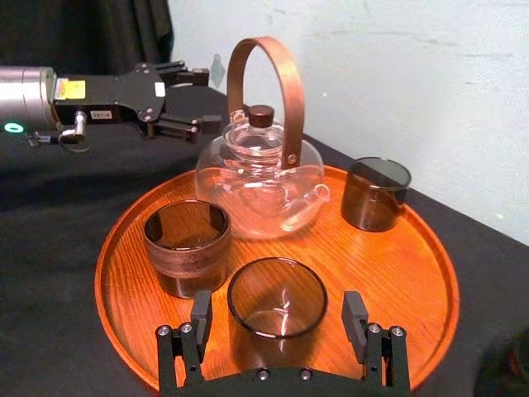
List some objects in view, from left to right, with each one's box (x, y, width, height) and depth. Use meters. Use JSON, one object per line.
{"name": "round wooden tray", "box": [95, 167, 365, 222], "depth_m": 0.310}
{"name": "brown glass cup", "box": [144, 200, 87, 99], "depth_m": 0.318}
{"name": "clear glass teapot", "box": [195, 37, 135, 202], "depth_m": 0.310}
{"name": "brown glass cup", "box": [341, 157, 71, 75], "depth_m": 0.343}

